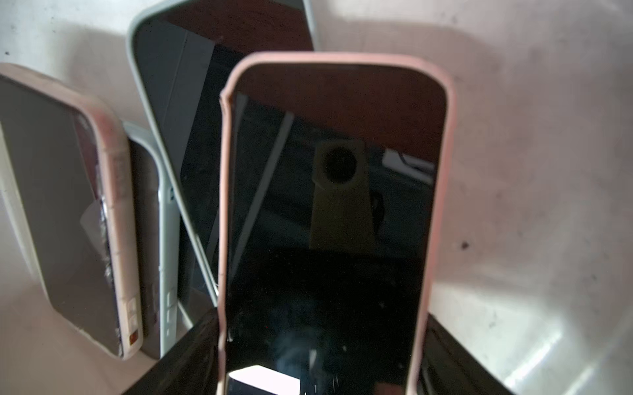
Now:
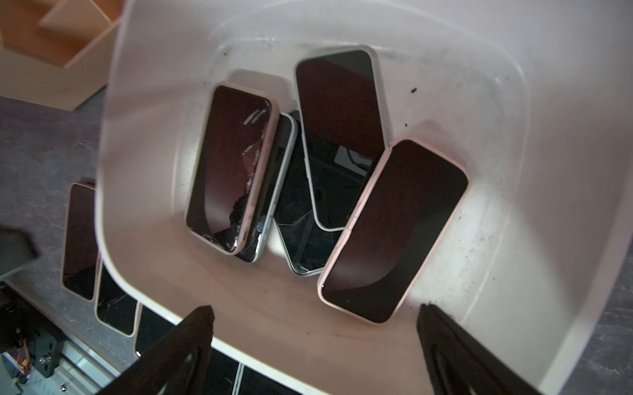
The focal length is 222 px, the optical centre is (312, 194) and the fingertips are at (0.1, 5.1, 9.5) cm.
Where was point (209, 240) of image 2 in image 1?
[89, 336]
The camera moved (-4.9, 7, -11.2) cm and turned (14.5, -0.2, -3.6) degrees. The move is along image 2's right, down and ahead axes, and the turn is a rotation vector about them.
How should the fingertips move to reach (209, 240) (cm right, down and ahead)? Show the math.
Same point in image 1: (89, 336)
Lens distortion: small
With the camera's turn undone = (89, 336) rotated by (-14.5, 0.2, 3.6) degrees = (28, 412)
Shift in x = 28 - 209 = -181 px
Pixels from centre = 28 - 312 = -284 px
Depth = (focal length × move right - pixels from centre × move ahead) / shift = (222 × (-4.9) - (-284) × (-11.2)) / (-181) = (-1087.8 - 3180.8) / (-181) = -4268.6 / (-181) = 23.6 cm
Right of the camera ≈ -11.0 cm
Down from the camera ≈ 4.6 cm
From the fingertips = (right, down, depth) - fingertips = (-11.0, 4.6, 23.6) - (0.1, 5.1, 9.5) = (-11.1, -0.5, 14.1) cm
Between the fingers? no
